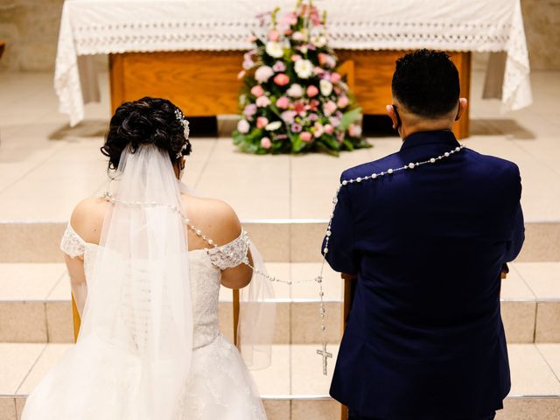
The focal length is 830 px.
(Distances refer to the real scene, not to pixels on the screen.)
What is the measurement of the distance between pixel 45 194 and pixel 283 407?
2059 mm

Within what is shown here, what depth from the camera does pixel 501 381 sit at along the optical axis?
2.03 m

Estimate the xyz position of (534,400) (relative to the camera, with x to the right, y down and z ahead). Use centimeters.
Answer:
(95, 71, 311)

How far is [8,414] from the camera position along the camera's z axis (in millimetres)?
3158

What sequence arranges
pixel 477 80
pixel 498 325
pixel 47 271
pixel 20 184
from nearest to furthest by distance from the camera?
pixel 498 325
pixel 47 271
pixel 20 184
pixel 477 80

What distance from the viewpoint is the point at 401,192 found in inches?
70.9

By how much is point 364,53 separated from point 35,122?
8.94 feet

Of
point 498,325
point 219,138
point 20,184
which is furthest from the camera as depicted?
point 219,138

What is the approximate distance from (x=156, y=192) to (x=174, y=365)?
0.47 m

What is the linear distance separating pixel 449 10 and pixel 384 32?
0.44 meters

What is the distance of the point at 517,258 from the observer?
3992 millimetres

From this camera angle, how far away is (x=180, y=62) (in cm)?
563

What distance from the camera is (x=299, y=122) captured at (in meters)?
5.33

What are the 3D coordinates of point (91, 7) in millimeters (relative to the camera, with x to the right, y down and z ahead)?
(-1245, -1337, 5484)

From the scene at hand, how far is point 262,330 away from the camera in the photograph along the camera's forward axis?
9.09 ft

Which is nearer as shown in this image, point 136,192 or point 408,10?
point 136,192

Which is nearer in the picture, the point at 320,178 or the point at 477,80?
the point at 320,178

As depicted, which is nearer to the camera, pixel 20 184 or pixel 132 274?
pixel 132 274

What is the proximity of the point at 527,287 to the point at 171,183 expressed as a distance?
2010 mm

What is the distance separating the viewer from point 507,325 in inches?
140

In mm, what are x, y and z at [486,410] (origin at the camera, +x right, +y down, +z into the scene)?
(493, 480, 1986)

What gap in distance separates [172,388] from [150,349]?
0.12 metres

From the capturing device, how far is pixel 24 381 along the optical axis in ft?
10.6
